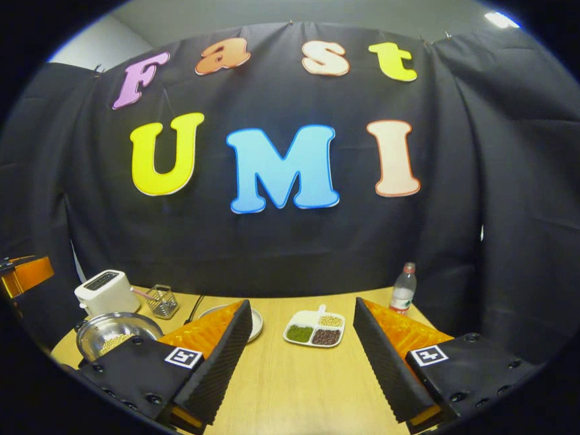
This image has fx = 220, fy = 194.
### What is the Euclidean distance between the surface at (x=458, y=258) and the surface at (x=242, y=289), in inches? No need to be exact. Tell me briefly.
roughly 33 in

### What is the Euclidean distance between the surface at (x=125, y=202) and the surface at (x=396, y=339), in inches? No need to be exact. Tell me briefly.
roughly 36 in

### What is the Euclidean distance between the surface at (x=179, y=310) and the surface at (x=290, y=208), in inches? No need to be exact. Tell me briefly.
roughly 22 in

### Farther one, the surface at (x=222, y=67) or the surface at (x=396, y=339)? Answer in a sentence.
The farther one is the surface at (x=222, y=67).

### How far back from the lens is the surface at (x=458, y=258), in inches? No need to be exact. Tell me briefly.
Roughly 25 in.

### what depth is the surface at (x=290, y=208) at
I need it in inches. No need to be exact. Tell me briefly.
Estimated at 26 in.

### Guess how far the surface at (x=125, y=202) is from the lens. I need it in inches. No need to be exact. Answer in a sentence.
It's roughly 26 in from the lens.

